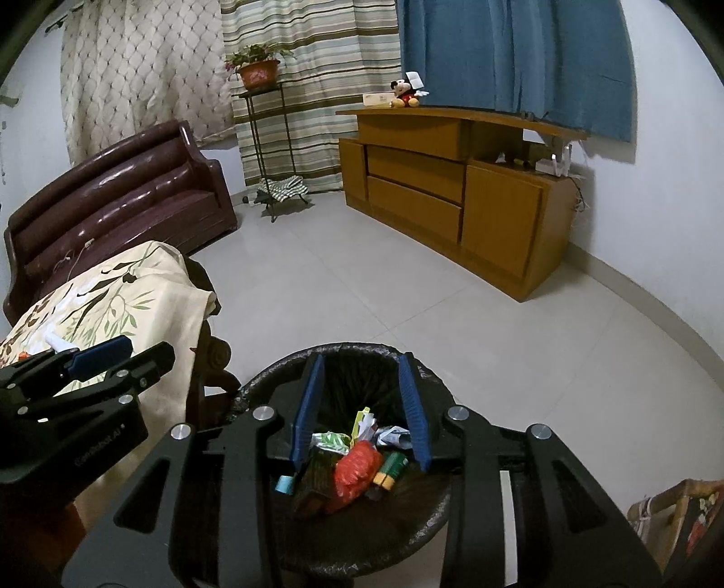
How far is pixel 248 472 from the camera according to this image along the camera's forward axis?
0.052 metres

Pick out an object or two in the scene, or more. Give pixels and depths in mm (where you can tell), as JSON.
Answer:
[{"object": "patterned bag", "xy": [679, 511]}, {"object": "bin", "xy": [281, 362], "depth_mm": 307}, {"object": "red wrapper", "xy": [357, 468], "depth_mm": 258}]

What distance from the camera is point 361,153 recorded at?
1.448m

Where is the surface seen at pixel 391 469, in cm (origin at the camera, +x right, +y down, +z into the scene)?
(3.2, 19.5, 26.2)

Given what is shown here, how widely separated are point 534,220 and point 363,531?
954mm

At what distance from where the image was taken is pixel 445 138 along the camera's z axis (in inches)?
35.92

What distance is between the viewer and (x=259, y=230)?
69.58 inches

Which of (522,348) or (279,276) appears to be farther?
(279,276)

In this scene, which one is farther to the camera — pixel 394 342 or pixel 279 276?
pixel 279 276

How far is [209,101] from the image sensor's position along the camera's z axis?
163.3 cm

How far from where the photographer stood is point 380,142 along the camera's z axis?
48.96 inches

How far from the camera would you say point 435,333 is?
94.5 centimetres

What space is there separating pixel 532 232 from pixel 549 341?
394mm

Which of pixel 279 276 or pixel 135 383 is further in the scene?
pixel 279 276

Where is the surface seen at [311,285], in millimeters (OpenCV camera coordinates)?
(-229, -33, 1239)

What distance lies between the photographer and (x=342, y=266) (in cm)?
133.0

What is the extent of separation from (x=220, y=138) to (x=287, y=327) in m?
1.880

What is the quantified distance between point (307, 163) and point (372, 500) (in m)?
2.146
